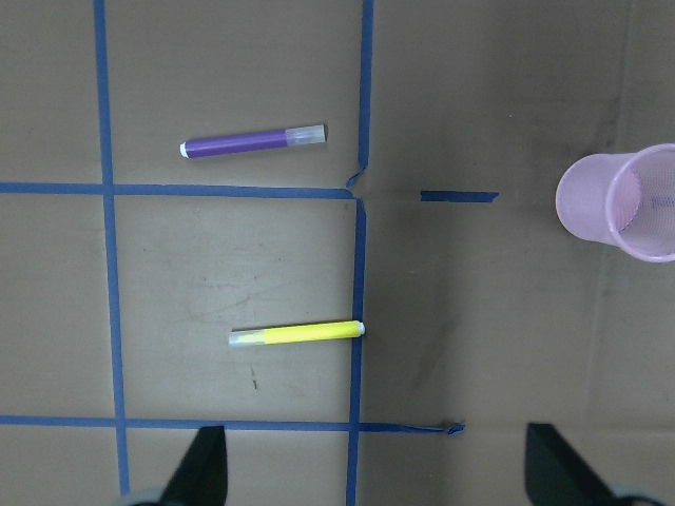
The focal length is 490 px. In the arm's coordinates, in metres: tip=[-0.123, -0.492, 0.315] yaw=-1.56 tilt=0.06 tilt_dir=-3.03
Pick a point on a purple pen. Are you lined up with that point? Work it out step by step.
Purple pen: pixel (195, 148)
Spot straight below the gripper: (350, 260)
Gap right in the picture ~ -0.141 m
Gap up in the picture ~ 0.109 m
Picture right, in the arm's axes = (cos(yaw), sin(yaw)) = (cos(-1.56), sin(-1.56)) = (0.011, -1.000)
Picture up, in the arm's axes = (-sin(yaw), cos(yaw)) = (1.000, 0.011)
Move = gap right * picture right + gap up * picture up = -0.141 * (0.011, -1.000) + 0.109 * (1.000, 0.011) = (0.107, 0.142) m
Goal = tip + move = (-0.123, -0.492) + (0.107, 0.142) = (-0.016, -0.350) m
Distance to move = sqrt(0.107**2 + 0.142**2) = 0.178 m
Lined up (within 0.02 m)? 0.178 >= 0.02, so no
